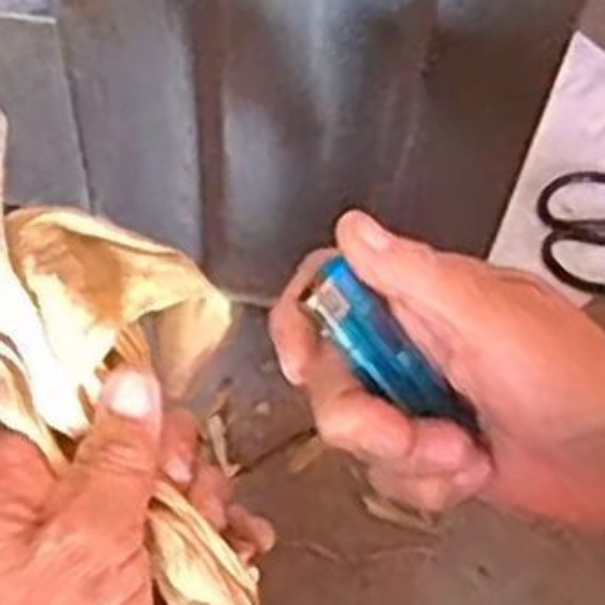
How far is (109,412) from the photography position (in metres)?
0.36

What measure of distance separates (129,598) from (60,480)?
0.140ft

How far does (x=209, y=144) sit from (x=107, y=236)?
0.28m

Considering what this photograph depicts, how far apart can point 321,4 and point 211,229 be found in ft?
0.65

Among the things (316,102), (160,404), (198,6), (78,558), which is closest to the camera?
(78,558)

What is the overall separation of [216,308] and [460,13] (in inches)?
8.62

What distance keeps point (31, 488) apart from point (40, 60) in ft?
0.95

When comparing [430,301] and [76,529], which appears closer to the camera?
[76,529]

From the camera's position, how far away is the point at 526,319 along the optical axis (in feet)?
1.19

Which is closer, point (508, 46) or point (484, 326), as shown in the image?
point (484, 326)

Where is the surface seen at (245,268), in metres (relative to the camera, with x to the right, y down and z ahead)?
(-0.034, -0.020, 0.735)

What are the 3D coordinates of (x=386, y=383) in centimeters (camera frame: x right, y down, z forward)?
(2.5, 2.4, 38.8)

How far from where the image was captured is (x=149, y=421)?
1.174 feet

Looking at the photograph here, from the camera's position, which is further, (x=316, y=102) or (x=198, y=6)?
(x=316, y=102)

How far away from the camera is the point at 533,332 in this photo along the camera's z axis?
0.36 m

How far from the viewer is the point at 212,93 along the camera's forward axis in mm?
604

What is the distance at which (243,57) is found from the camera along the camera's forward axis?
0.58 metres

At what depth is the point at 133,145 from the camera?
2.125 ft

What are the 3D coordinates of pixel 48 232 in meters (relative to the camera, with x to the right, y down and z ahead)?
(-0.074, -0.020, 0.360)

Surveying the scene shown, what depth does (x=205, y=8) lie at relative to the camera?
54.4 centimetres

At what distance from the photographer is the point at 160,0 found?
535mm

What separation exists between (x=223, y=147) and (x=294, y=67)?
0.259 ft

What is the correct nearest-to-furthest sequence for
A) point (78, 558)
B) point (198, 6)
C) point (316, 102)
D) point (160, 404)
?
1. point (78, 558)
2. point (160, 404)
3. point (198, 6)
4. point (316, 102)
